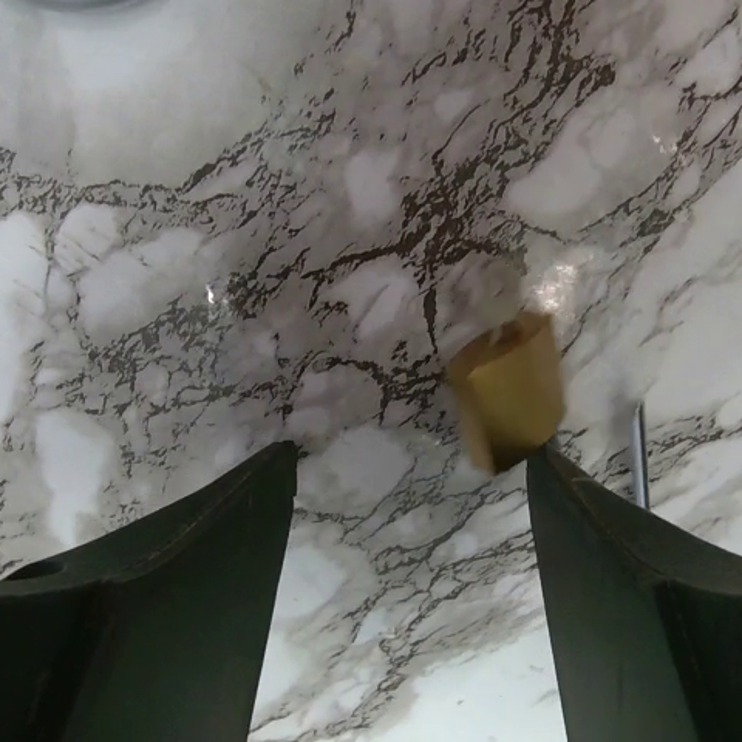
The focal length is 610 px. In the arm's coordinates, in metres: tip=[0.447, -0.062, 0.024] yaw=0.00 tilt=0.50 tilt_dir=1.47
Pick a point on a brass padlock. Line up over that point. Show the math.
Brass padlock: pixel (504, 377)
Where the gripper would land: (409, 444)
Gap right in the picture ≈ 0.022 m
Gap up in the picture ≈ 0.022 m
Picture right, in the arm's axes = (cos(yaw), sin(yaw)) = (cos(0.00), sin(0.00)) = (1.000, 0.000)
Picture up, in the arm's axes = (-sin(yaw), cos(yaw)) = (0.000, 1.000)
Move = gap right · picture right + gap up · picture up = 0.022 · (1.000, 0.000) + 0.022 · (0.000, 1.000) = (0.022, 0.022) m
New position = tip + move = (0.447, -0.062) + (0.022, 0.022) = (0.469, -0.040) m
Distance to move = √(0.022² + 0.022²) = 0.031 m
Lined up to begin with (within 0.02 m)? 0.031 ≥ 0.02, so no
